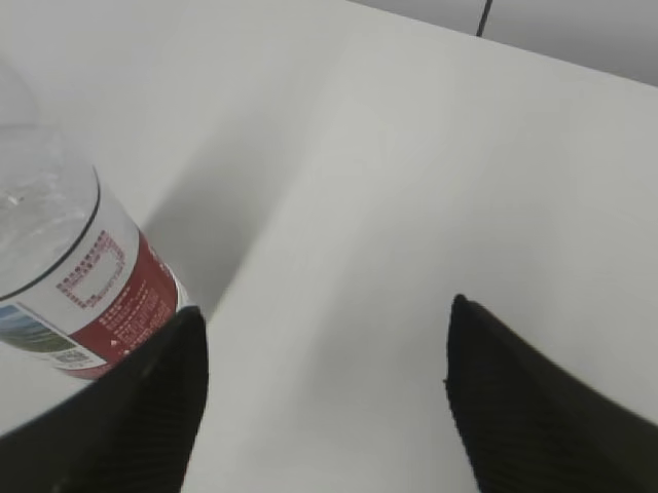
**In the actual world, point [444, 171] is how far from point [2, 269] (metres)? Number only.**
0.238

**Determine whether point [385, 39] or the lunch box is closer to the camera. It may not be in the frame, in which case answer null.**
null

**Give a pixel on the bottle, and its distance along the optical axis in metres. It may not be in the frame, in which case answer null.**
[73, 277], 0.157 m

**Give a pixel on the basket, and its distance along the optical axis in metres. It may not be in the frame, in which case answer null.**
null

